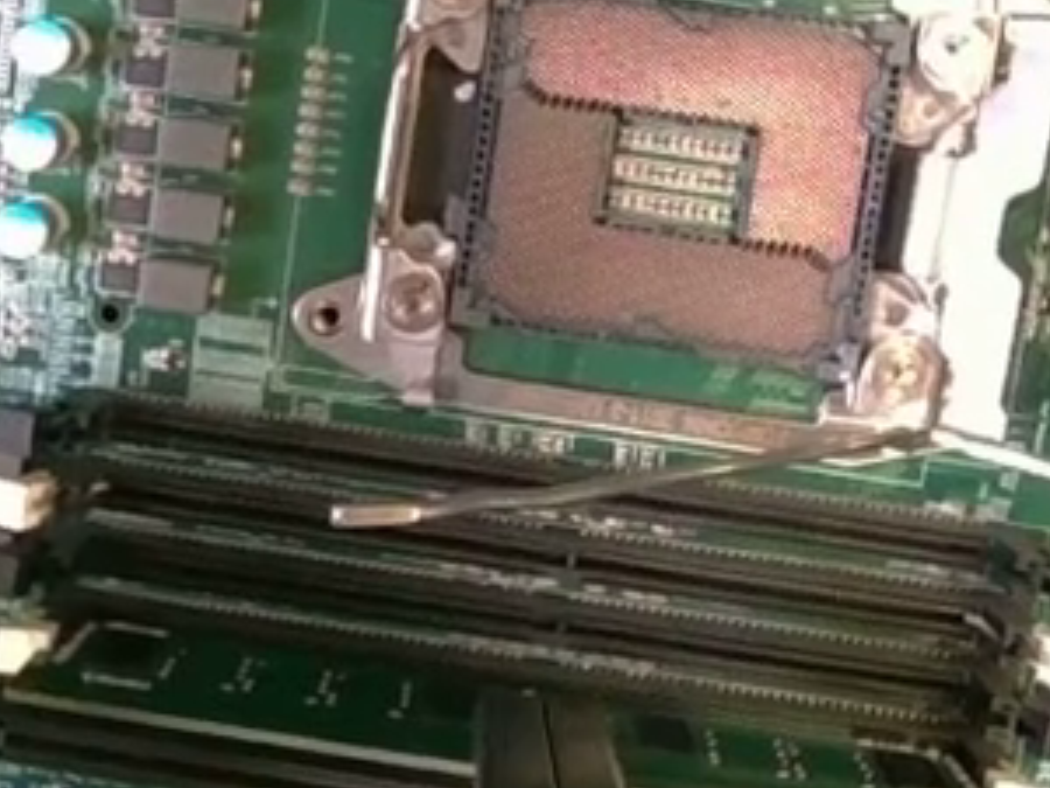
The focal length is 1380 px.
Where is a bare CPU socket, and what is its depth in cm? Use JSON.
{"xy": [673, 180], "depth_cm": 20.1}
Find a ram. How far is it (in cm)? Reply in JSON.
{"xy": [358, 695], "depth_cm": 19.3}
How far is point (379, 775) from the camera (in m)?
0.201
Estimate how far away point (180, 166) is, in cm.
20.4
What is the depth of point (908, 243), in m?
0.196
